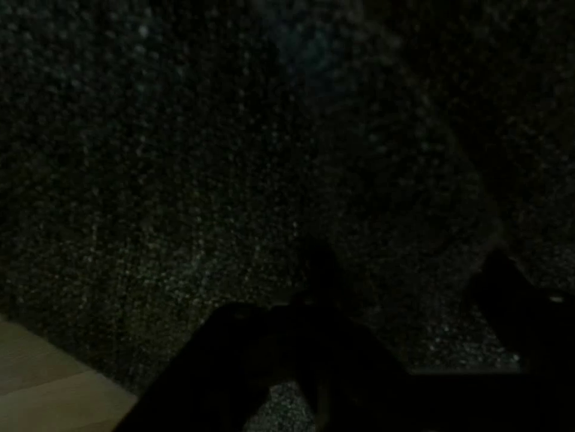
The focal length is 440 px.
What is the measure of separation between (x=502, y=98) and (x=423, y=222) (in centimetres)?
3.9

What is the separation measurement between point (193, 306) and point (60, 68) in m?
0.088

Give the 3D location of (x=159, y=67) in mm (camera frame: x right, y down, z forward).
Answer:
(-32, -38, 115)

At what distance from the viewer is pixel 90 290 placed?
16.6 cm

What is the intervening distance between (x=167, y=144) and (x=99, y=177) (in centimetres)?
2.7

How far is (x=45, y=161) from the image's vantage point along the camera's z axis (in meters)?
0.139

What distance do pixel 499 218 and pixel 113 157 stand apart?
0.117 m

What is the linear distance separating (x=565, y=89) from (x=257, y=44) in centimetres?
8.1

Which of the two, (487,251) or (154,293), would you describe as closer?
(487,251)

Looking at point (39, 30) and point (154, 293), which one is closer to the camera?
point (39, 30)

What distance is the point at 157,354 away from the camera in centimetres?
18.6

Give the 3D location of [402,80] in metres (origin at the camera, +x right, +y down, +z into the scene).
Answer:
(0.028, -0.033, 0.104)

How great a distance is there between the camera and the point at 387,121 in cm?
10.8

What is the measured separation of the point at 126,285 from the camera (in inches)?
6.41

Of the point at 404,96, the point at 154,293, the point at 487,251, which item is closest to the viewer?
the point at 404,96

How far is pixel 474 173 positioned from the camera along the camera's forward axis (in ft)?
0.390

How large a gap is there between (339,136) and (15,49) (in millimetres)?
85

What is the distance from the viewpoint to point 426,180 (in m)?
0.115

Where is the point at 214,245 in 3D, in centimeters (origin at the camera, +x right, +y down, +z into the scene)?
(-2.4, 1.0, 14.7)

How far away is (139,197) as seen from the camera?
14.1 cm

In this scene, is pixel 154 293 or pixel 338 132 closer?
pixel 338 132

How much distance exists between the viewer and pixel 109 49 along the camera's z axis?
0.113m

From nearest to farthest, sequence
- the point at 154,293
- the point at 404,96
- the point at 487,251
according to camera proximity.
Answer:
1. the point at 404,96
2. the point at 487,251
3. the point at 154,293
